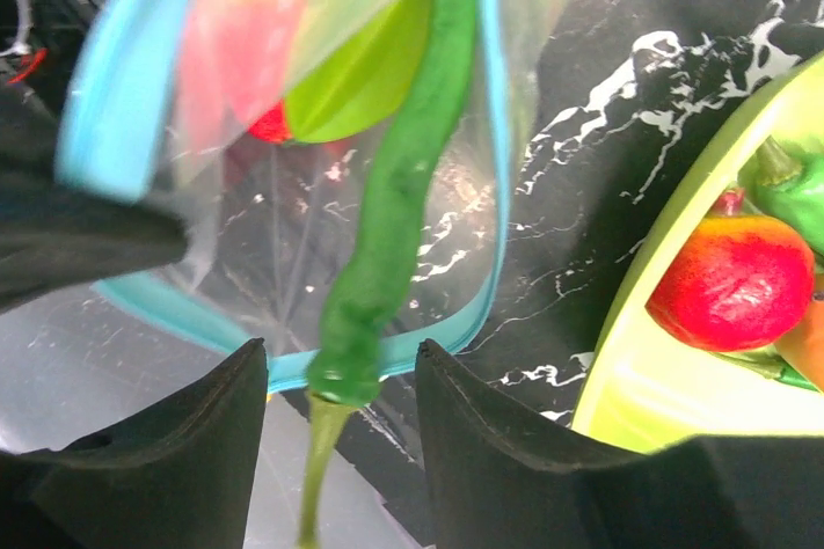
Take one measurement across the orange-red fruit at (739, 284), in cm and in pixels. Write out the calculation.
True size ≈ 7.1 cm
Opposite edges: (698, 347), (782, 222)
Size in pixels = √((782 - 698)² + (347 - 222)²) = 151 px
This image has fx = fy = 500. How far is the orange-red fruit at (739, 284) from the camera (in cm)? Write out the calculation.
Depth = focal length · true size / size in pixels = 500 · 7.1 / 151 = 23.5 cm
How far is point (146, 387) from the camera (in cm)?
48.9
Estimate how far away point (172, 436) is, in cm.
7.8
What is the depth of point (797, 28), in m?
0.240
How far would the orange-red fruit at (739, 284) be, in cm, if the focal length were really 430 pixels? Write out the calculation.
Depth = focal length · true size / size in pixels = 430 · 7.1 / 151 = 20.2 cm
